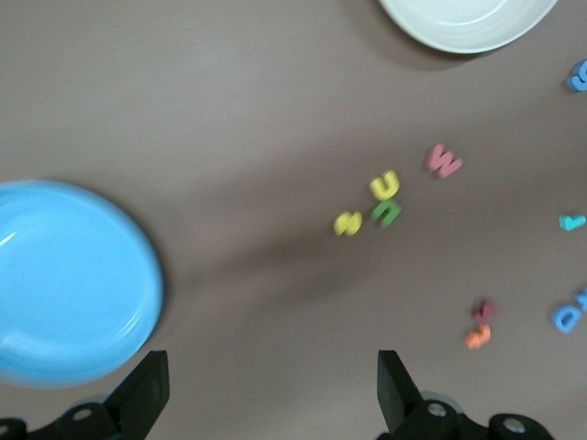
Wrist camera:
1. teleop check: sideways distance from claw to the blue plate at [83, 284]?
Approximately 20.1 centimetres to the left.
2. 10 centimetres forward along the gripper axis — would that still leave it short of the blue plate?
yes
